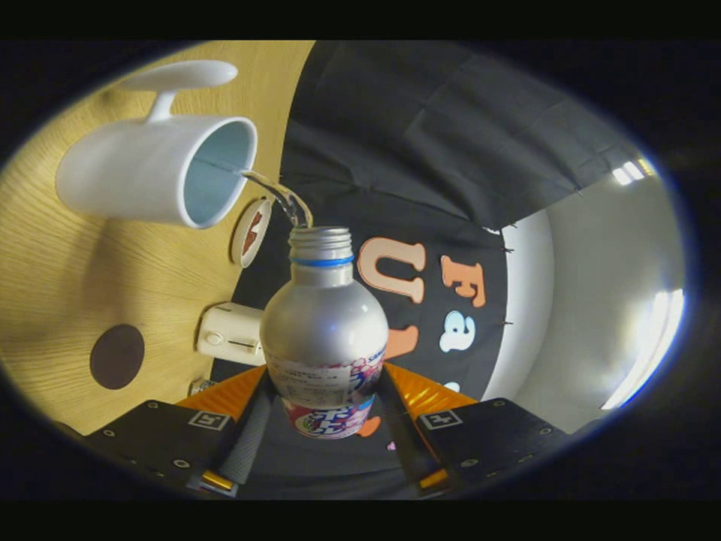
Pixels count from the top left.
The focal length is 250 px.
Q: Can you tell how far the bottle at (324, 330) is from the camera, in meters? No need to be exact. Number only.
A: 0.10
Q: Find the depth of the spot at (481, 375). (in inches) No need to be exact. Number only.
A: 39
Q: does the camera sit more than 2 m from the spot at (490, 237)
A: No.
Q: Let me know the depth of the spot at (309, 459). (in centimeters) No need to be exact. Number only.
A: 66
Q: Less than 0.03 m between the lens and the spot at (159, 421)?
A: No.
